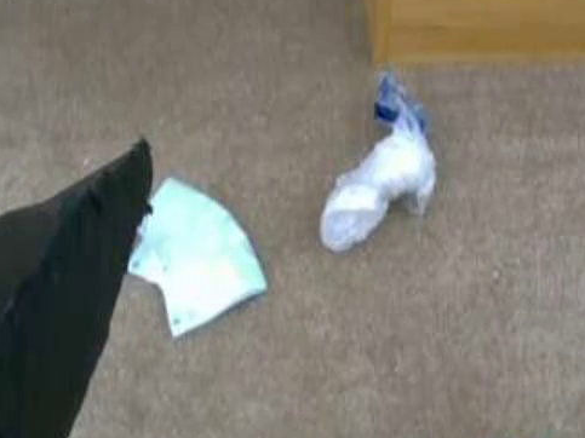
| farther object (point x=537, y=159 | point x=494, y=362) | point x=537, y=159 |
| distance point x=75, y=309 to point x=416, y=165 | 0.45 metres |
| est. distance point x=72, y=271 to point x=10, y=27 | 0.73 metres |
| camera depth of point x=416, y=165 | 0.52 metres |
